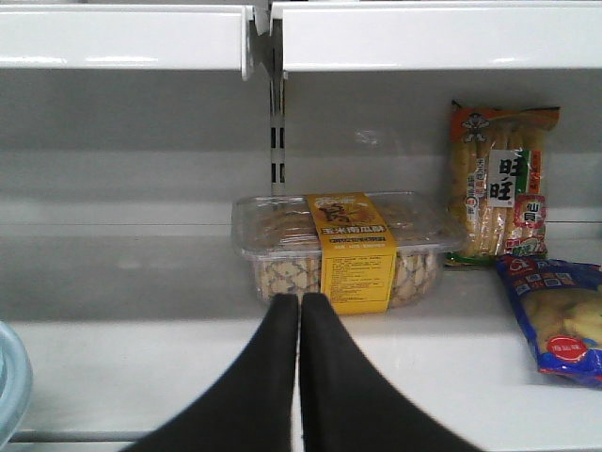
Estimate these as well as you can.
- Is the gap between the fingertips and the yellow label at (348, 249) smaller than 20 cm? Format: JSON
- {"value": false}
